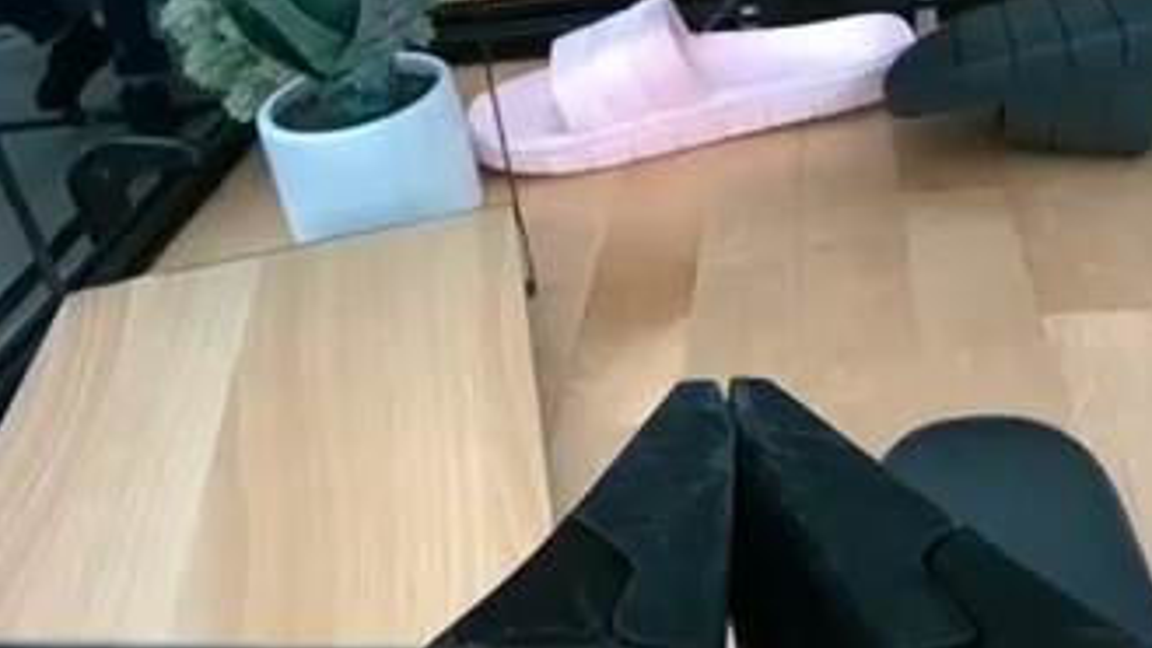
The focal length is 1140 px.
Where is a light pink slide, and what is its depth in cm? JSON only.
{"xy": [649, 92], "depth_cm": 59.5}
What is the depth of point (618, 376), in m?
0.453
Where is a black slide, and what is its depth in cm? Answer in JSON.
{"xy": [1059, 61], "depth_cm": 50.3}
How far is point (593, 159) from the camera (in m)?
0.603
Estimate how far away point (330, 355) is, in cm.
41.2
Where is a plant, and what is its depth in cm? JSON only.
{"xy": [299, 5], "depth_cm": 47.8}
